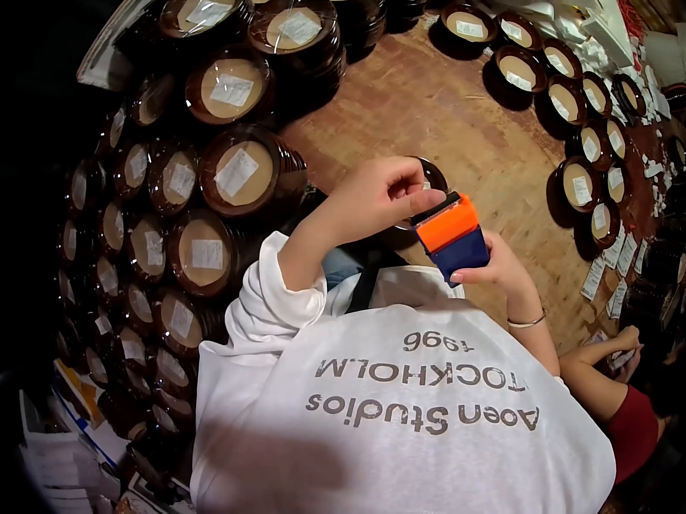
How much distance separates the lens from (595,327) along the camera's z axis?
0.546m

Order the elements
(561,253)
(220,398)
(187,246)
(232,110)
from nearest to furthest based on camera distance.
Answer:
(220,398) → (232,110) → (187,246) → (561,253)

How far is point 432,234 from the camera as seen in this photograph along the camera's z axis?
0.229 m

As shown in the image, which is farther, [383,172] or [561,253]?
[561,253]

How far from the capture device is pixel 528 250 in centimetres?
53.4

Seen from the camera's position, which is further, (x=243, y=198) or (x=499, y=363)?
(x=243, y=198)

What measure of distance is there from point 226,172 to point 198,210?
7.6 centimetres

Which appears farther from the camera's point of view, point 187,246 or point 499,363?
point 187,246

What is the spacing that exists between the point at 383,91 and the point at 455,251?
46.4cm

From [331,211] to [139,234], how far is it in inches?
17.77

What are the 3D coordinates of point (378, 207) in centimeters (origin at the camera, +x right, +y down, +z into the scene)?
(2.9, -4.2, 21.9)

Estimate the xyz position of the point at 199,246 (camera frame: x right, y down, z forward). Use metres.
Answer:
(-0.256, -0.018, 0.419)

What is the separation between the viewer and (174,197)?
1.349 ft

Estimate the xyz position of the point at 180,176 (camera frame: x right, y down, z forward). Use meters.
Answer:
(-0.307, -0.149, 0.406)

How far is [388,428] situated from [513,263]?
0.757 feet

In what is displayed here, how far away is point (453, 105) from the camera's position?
0.503 m

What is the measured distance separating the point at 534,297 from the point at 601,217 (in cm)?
51.6

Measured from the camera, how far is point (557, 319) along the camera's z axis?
555 mm

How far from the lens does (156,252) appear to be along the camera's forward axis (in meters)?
0.443

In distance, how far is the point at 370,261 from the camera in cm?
54.8

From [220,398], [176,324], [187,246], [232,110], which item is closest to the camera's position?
[220,398]

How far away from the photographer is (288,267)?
25.6 centimetres

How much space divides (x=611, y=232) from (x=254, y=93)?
0.885m
